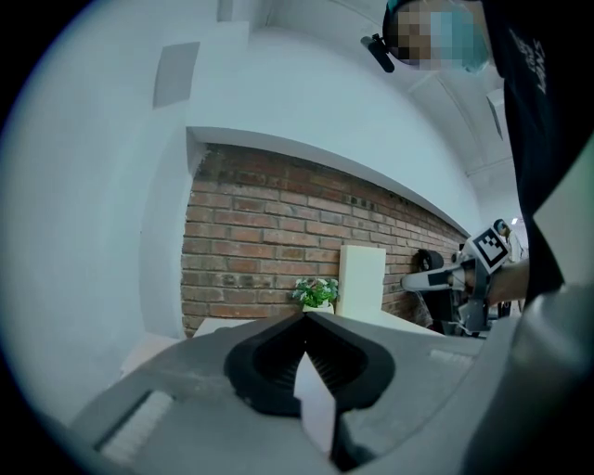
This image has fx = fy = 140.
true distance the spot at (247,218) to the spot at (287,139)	32 cm
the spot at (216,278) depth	45 cm
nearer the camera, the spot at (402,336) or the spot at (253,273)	the spot at (402,336)
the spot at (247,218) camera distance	51 cm
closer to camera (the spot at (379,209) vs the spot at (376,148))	the spot at (376,148)
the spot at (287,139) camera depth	43 cm
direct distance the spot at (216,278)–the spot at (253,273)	14 cm
